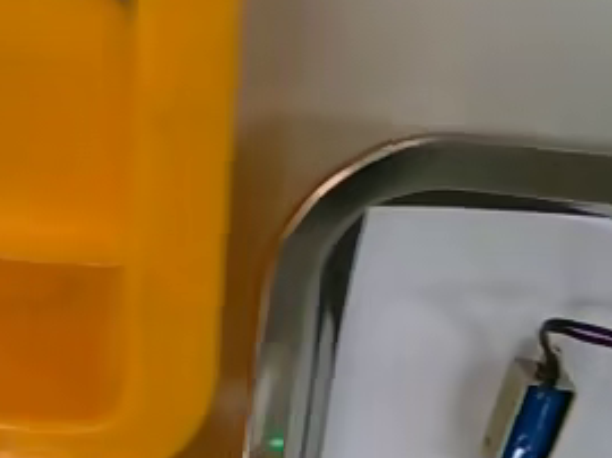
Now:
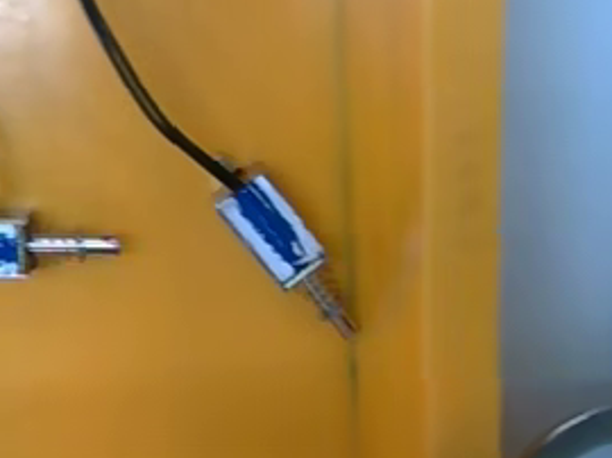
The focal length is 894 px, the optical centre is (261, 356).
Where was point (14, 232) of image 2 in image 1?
out of view
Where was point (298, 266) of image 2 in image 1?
out of view
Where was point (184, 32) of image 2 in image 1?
out of view
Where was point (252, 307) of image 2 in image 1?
out of view
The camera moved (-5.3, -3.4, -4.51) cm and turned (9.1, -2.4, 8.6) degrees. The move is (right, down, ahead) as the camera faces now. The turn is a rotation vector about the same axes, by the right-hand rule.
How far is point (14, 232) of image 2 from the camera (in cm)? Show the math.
Same point in image 1: out of view, so can't triangulate
Estimated depth ≈ 22.0 cm
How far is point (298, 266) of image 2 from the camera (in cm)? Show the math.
Same point in image 1: out of view, so can't triangulate
Estimated depth ≈ 22.9 cm
